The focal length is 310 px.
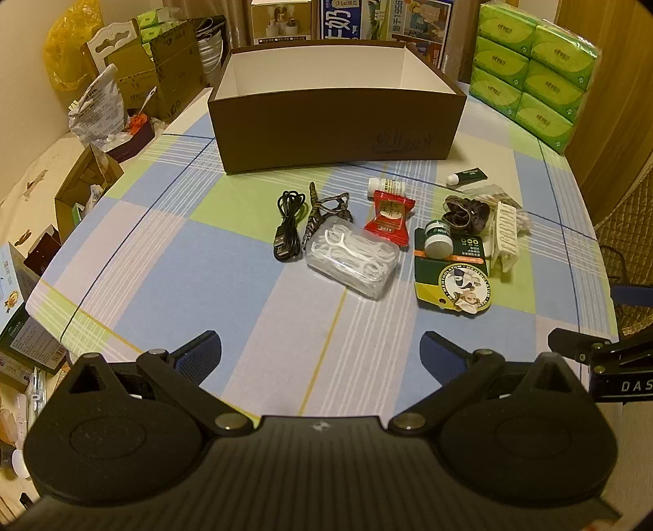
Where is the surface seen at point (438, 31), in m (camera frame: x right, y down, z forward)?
(0.242, -0.469, 0.460)

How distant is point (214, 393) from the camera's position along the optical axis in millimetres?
240

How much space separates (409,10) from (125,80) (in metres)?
1.112

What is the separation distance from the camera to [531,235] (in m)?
0.347

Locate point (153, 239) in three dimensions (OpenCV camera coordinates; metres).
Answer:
(-0.209, -0.024, 0.339)

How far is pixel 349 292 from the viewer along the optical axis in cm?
30.1

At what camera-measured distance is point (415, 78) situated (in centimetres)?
47.0

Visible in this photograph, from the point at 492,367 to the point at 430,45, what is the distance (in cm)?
66.1

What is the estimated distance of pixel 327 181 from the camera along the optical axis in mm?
402

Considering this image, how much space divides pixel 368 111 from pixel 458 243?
19.8 centimetres

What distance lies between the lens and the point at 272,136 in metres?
0.366

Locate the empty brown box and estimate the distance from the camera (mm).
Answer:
(338, 131), 371 mm

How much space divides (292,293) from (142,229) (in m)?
0.224

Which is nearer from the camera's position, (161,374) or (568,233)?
(161,374)

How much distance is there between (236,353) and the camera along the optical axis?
262 mm

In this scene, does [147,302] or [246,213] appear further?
[246,213]

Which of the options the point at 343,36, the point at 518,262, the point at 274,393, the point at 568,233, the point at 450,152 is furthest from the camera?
the point at 343,36

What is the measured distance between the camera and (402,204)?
0.342 metres
